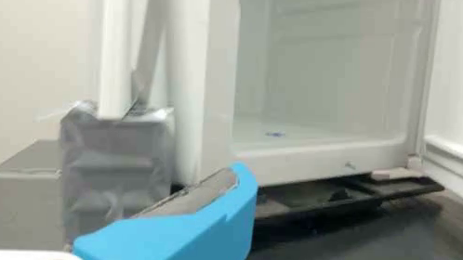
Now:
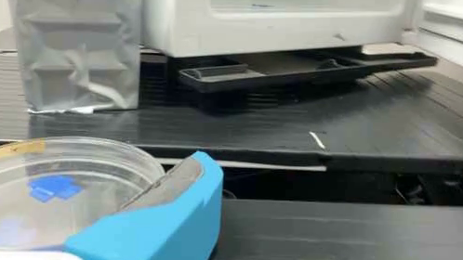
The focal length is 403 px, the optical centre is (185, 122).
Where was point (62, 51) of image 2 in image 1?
[101, 192]
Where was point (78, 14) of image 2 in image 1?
[117, 160]
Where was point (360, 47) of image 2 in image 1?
[370, 174]
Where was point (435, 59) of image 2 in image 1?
[442, 187]
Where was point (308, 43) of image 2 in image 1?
[321, 172]
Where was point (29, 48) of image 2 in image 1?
[72, 191]
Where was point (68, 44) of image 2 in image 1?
[106, 185]
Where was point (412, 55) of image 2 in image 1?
[419, 179]
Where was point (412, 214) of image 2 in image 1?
out of view
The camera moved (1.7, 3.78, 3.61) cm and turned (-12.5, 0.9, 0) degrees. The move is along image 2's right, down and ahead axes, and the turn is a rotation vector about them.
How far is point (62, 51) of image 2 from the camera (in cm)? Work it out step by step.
Match in image 1: (101, 192)
Lens distortion: small
Without the rotation = (101, 192) rotated by (12.5, -0.9, 0) degrees = (96, 103)
Disparity in y = 103 - 51 = 52 px
Pixels from centre = 103 - 122 = -19 px
Depth = (focal length * move down - pixels from centre * move ahead) / disparity = (403 * 3.78 - (-19) * 3.61) / 52 = (1523.34 - (-68.59)) / 52 = 1591.93 / 52 = 30.6 cm
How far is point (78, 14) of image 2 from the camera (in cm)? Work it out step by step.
Match in image 1: (117, 160)
Lens distortion: small
Without the rotation = (117, 160) rotated by (12.5, -0.9, 0) degrees = (110, 72)
Disparity in y = 72 - 14 = 58 px
Pixels from centre = 72 - 122 = -50 px
Depth = (focal length * move down - pixels from centre * move ahead) / disparity = (403 * 3.78 - (-50) * 3.61) / 58 = (1523.34 - (-180.5)) / 58 = 1703.84 / 58 = 29.4 cm
